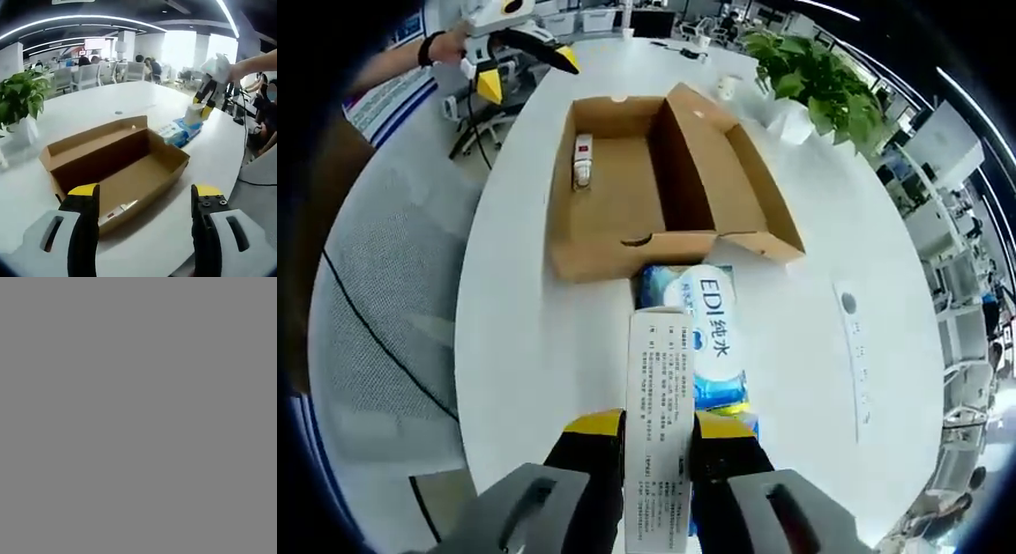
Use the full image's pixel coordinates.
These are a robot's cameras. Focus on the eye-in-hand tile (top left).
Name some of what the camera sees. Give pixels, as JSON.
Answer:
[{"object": "potted plant", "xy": [13, 107]}]

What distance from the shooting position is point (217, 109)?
31.60 inches

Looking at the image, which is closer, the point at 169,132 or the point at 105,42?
the point at 169,132

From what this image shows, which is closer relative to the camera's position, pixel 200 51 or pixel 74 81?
pixel 74 81

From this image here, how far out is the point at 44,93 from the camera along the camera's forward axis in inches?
15.32

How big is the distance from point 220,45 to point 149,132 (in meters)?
5.26

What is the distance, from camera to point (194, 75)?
3.93 m

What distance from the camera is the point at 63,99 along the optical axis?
771 millimetres

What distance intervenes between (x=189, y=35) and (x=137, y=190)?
5832 millimetres

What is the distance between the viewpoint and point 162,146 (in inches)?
13.19

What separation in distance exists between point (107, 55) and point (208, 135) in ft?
18.74

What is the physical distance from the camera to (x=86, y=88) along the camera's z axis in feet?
6.55

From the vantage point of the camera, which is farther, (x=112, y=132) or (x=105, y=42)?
(x=105, y=42)

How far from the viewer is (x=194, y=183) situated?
31.0 centimetres

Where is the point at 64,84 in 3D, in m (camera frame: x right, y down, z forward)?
(-1.828, -1.297, 2.383)

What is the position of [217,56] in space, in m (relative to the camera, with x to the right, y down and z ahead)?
(0.197, -0.204, 0.204)

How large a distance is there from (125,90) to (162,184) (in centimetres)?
85.7

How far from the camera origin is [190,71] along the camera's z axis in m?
3.91
